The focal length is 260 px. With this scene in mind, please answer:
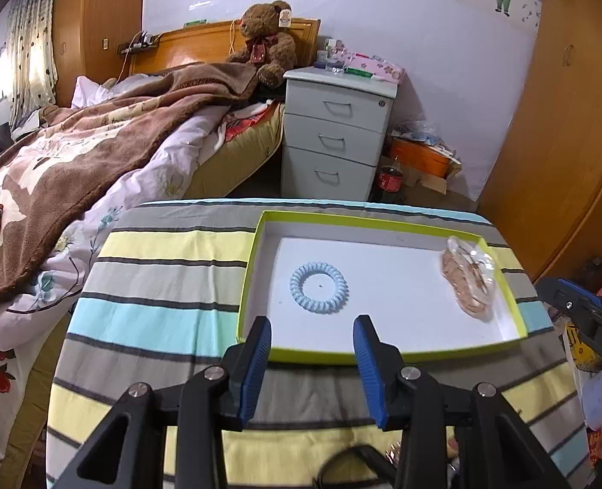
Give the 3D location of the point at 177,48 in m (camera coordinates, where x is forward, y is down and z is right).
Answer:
(1.204, -1.280, -0.810)

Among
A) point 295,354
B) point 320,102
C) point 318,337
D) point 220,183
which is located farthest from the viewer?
point 320,102

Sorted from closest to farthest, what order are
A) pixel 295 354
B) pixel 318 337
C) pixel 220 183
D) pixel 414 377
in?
pixel 414 377
pixel 295 354
pixel 318 337
pixel 220 183

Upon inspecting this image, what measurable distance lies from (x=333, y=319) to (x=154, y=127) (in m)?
0.76

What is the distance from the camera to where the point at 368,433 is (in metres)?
0.15

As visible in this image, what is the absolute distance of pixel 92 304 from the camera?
20.5cm

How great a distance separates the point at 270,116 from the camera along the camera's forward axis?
0.92 meters

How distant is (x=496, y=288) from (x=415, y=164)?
0.98 metres

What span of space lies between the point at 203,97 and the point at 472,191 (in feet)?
4.64

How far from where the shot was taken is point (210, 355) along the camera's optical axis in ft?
0.63

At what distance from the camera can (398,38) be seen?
35.70 inches

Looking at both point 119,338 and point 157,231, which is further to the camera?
point 157,231

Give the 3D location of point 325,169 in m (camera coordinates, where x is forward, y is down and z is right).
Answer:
(1.024, -0.303, 0.095)

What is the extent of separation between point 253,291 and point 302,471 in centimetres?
15.9

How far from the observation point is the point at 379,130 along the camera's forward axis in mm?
843

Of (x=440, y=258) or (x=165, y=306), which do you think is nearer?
(x=165, y=306)

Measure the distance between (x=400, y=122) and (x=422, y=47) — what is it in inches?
17.12

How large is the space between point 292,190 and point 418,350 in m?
1.01

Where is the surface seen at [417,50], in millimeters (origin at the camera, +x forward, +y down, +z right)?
(915, -944, 544)

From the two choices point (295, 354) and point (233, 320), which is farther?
point (233, 320)

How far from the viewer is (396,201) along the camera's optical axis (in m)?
1.23

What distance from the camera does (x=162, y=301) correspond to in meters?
0.22

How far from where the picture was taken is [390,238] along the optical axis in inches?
11.61
